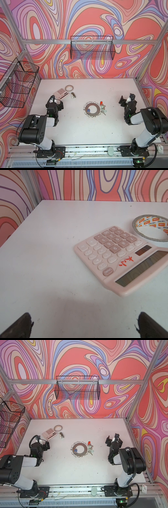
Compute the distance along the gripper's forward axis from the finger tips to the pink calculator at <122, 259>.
10.2 cm

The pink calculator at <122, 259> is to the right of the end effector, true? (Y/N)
Y

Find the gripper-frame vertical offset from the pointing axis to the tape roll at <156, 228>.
Up: 2.7 cm

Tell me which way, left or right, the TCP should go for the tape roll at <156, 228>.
Right

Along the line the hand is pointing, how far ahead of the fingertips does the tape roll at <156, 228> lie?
19.8 cm

